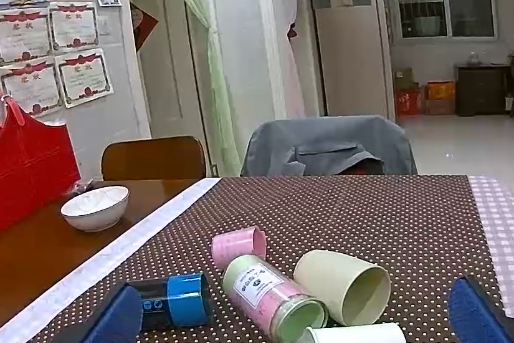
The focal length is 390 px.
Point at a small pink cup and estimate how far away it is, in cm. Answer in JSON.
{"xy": [238, 244], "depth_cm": 54.2}
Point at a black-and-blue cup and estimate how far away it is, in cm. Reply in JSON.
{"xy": [175, 302], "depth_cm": 42.1}
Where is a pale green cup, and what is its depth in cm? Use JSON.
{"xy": [343, 288], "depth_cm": 39.2}
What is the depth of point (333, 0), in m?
3.64
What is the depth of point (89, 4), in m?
1.35
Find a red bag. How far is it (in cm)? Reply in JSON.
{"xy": [10, 169], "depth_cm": 84.0}
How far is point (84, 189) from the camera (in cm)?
104.2
